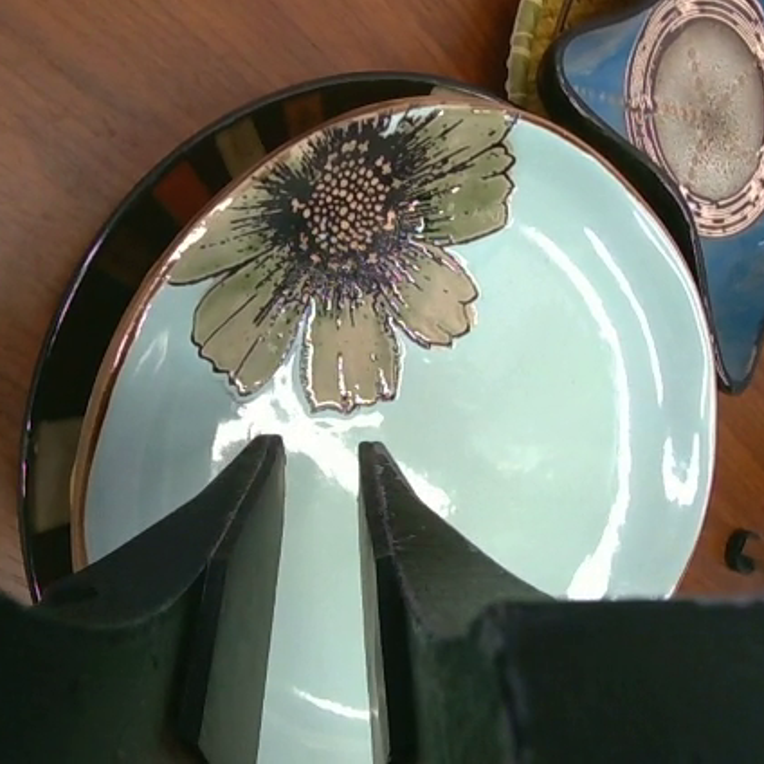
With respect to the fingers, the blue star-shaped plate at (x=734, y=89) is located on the right.
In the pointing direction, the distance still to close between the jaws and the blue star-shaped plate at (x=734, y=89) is 19.6 cm.
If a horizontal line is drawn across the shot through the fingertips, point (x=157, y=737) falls below it.
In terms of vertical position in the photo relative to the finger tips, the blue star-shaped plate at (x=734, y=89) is further up.
